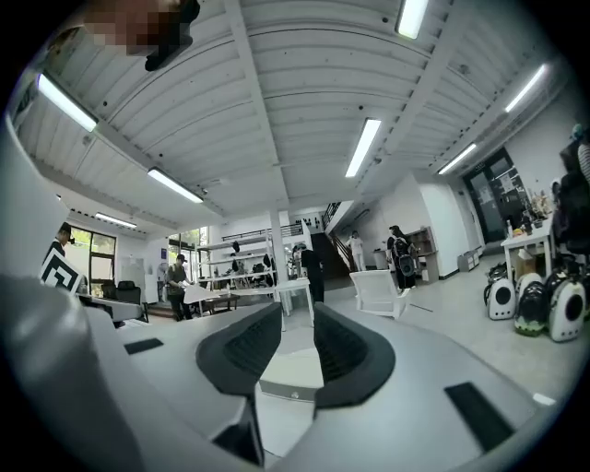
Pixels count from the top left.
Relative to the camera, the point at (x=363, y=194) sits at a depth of 3.88 metres.
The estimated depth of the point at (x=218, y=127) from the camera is 1.42 metres.
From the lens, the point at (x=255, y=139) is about 1.79 metres away.
